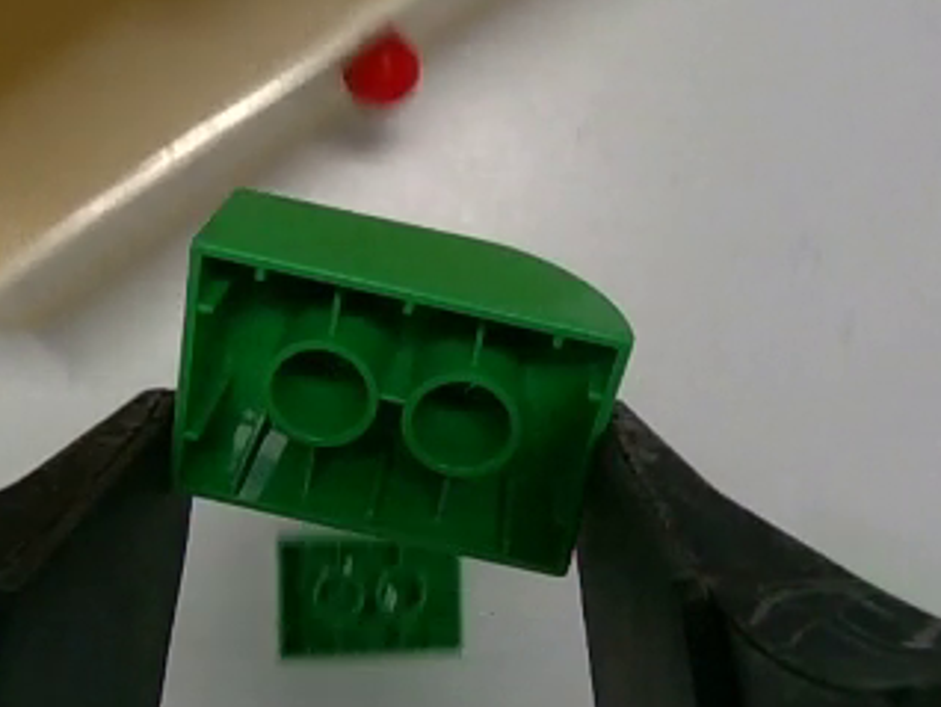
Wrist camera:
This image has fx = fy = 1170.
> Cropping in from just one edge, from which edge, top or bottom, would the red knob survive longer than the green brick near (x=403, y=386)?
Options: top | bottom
bottom
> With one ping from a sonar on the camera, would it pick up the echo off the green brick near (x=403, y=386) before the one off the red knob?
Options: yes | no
yes
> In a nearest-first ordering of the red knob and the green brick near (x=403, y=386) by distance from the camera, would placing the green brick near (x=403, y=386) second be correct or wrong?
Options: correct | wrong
wrong
